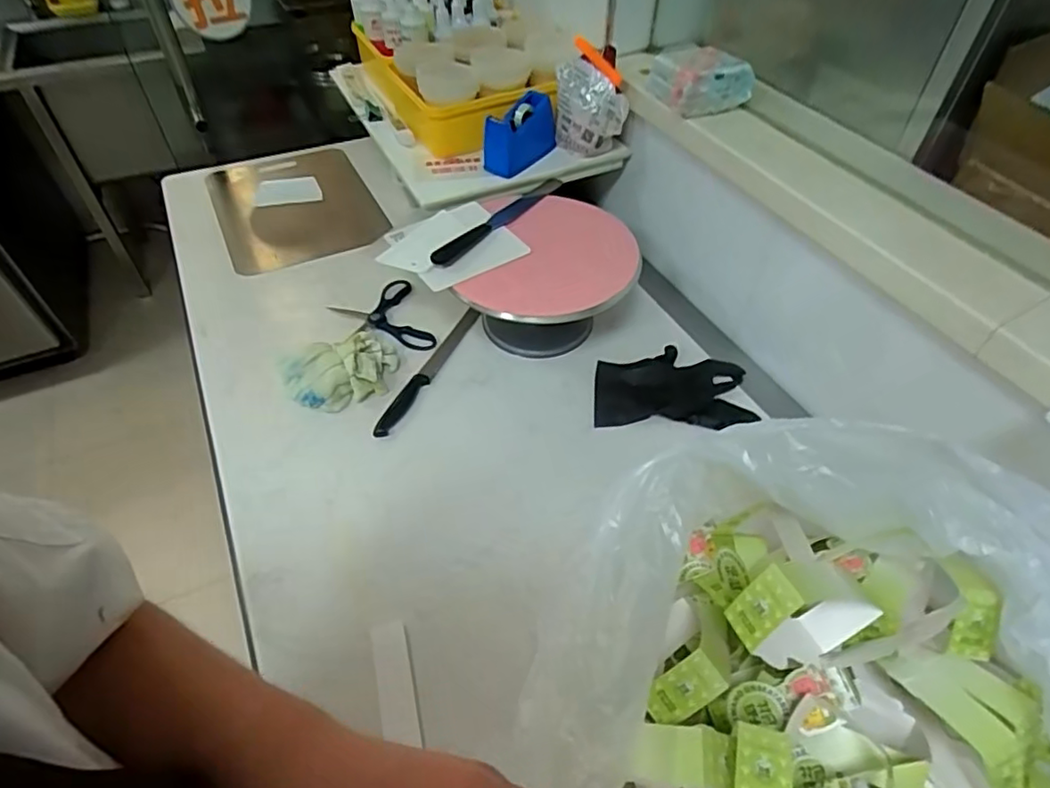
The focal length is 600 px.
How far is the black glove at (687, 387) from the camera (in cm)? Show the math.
Edges: (594, 413), (760, 417)
Actual size ≈ 24.4 cm
Size in the image = √((760 − 594)² + (417 − 413)²) = 166 px
Depth = focal length × actual size / size in the image = 600 × 24.4 / 166 = 88.2 cm
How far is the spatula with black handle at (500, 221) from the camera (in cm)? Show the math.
Edges: (432, 264), (559, 180)
Actual size ≈ 24.0 cm
Size in the image = √((559 − 432)² + (264 − 180)²) = 152 px
Depth = focal length × actual size / size in the image = 600 × 24.0 / 152 = 94.7 cm
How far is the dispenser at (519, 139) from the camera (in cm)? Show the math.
Edges: (526, 91), (526, 169)
Actual size ≈ 13.1 cm
Size in the image = 169 − 91 = 78 px
Depth = focal length × actual size / size in the image = 600 × 13.1 / 78 = 100.8 cm
